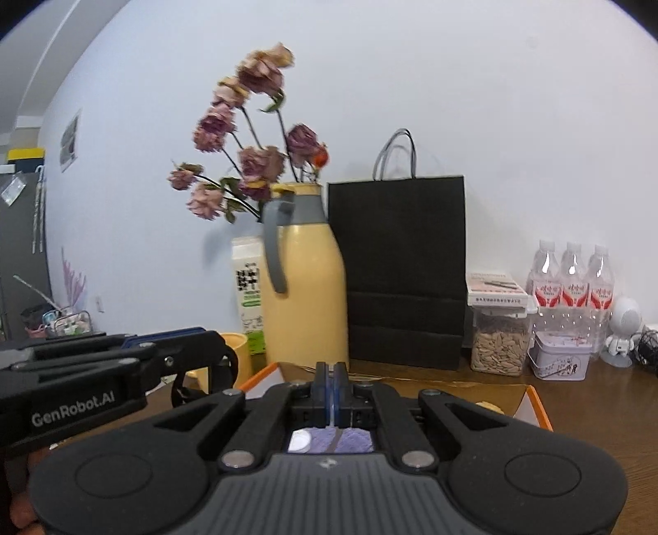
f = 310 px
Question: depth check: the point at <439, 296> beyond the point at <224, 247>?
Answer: no

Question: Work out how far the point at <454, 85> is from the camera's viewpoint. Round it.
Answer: ~48 centimeters

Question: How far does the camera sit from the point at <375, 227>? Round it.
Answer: ~52 centimeters

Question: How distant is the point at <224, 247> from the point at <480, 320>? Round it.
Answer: ~67 centimeters

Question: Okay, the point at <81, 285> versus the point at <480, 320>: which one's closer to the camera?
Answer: the point at <480, 320>

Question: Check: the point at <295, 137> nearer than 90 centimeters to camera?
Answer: yes

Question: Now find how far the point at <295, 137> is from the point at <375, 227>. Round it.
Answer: ~21 centimeters

